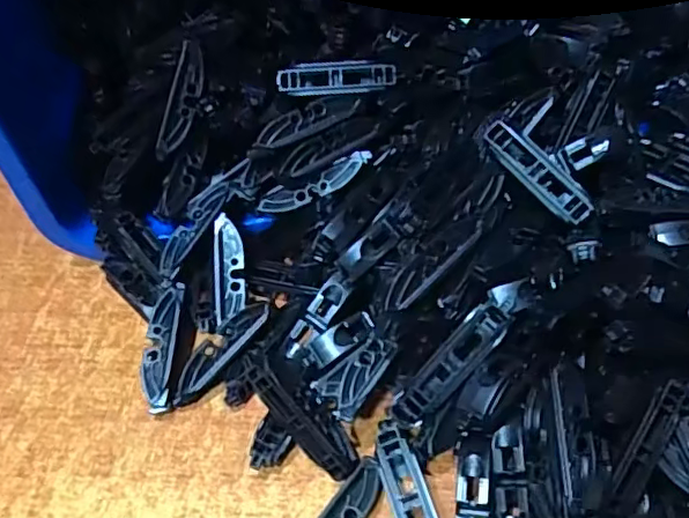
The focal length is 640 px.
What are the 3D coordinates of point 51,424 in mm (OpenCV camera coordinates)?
(-173, 98, 379)

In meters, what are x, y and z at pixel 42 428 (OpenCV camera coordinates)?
(-0.178, 0.099, 0.378)

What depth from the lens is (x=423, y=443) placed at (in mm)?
327

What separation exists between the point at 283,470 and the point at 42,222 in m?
0.223

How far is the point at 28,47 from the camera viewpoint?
0.440m

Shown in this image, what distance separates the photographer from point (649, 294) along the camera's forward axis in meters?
0.339

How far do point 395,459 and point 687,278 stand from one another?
0.193 m

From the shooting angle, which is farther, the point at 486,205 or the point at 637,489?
the point at 486,205

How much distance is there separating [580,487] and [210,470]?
19.1 cm

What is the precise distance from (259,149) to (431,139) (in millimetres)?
108

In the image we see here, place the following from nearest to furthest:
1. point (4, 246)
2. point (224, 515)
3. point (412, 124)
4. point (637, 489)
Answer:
point (637, 489) < point (224, 515) < point (412, 124) < point (4, 246)

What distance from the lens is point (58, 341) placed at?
1.373ft

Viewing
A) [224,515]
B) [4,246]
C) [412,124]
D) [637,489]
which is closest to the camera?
[637,489]

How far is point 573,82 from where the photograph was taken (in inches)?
15.71

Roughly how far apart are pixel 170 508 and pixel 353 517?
0.327 ft

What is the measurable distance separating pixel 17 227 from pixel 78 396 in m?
0.168

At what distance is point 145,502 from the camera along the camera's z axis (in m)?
0.345

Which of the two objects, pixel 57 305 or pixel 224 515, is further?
pixel 57 305

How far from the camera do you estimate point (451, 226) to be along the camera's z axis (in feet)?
1.156

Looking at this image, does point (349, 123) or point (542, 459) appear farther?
point (349, 123)

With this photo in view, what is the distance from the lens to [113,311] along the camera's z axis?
0.430m

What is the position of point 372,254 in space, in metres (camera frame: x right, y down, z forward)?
(0.016, -0.002, 0.361)

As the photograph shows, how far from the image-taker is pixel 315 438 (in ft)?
1.102
